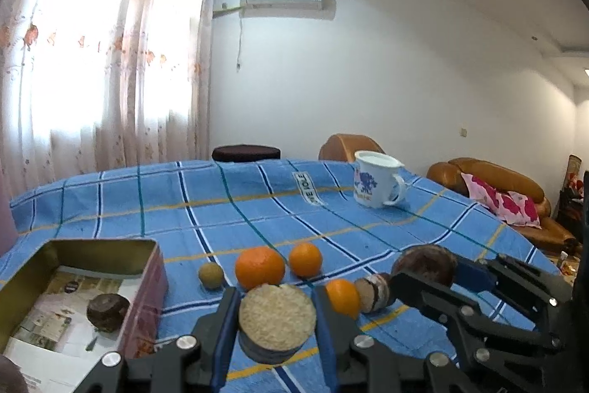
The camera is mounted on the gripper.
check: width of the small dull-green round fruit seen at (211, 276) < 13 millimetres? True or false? false
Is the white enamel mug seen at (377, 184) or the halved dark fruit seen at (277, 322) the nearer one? the halved dark fruit
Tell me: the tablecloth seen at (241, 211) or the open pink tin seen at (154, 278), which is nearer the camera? the open pink tin
